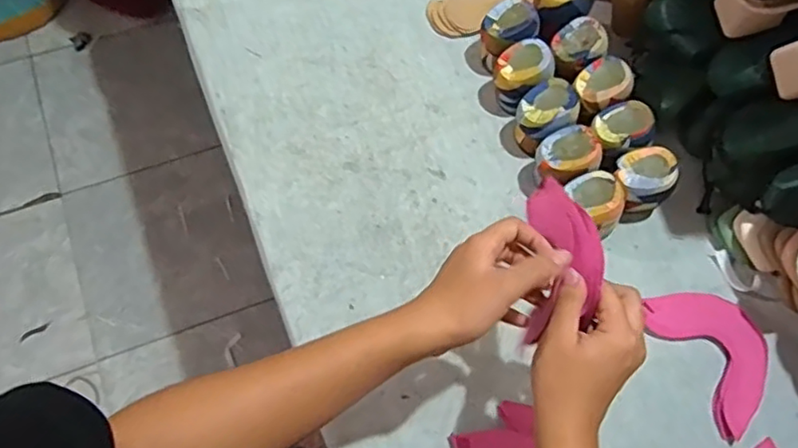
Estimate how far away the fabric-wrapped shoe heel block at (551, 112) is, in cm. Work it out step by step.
Edge pixels: (513, 136), (574, 89)
Physical size ≈ 8.0 cm
Size in pixels = sqrt((574 - 513)^2 + (136 - 89)^2) = 77 px
Focal length ≈ 620 px
Depth = focal length * physical size / size in pixels = 620 * 8.0 / 77 = 64.4 cm
